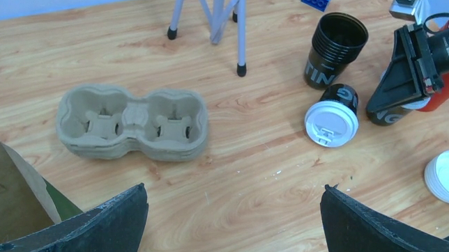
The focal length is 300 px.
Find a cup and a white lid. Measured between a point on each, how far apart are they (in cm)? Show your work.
Cup: pixel (341, 35), depth: about 56.6 cm
White lid: pixel (330, 119), depth: about 50.1 cm
Offset in the image plane: about 17.3 cm
Depth offset = 56.6 - 50.1 = 6.5 cm
Straight-line distance = sqrt(offset in the image plane^2 + depth offset^2) = sqrt(17.3^2 + 6.5^2) = 18.5 cm
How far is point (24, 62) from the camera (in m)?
0.56
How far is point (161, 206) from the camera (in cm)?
47.2
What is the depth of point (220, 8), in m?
0.55
